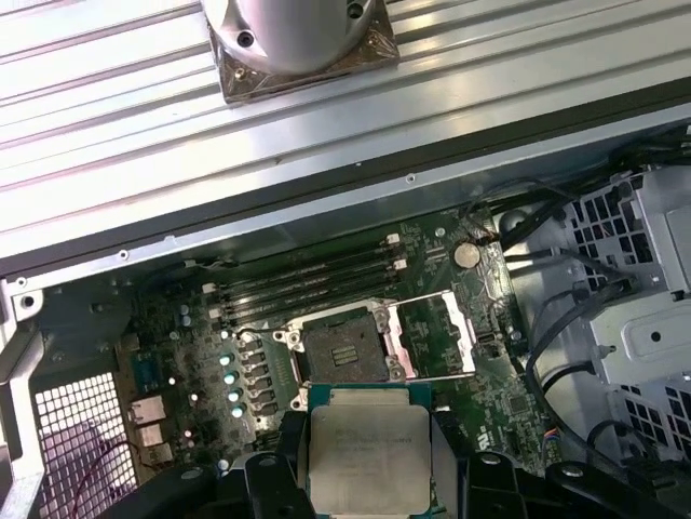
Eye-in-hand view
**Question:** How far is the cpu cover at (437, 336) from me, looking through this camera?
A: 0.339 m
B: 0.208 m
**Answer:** A: 0.339 m

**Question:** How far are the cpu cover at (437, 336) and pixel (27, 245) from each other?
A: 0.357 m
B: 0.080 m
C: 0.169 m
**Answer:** A: 0.357 m

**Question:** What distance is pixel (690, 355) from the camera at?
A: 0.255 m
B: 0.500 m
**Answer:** A: 0.255 m

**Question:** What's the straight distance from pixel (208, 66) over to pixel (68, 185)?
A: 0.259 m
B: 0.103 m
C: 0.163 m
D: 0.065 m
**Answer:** C: 0.163 m

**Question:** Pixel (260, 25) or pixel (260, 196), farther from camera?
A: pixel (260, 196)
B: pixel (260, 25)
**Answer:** B: pixel (260, 25)

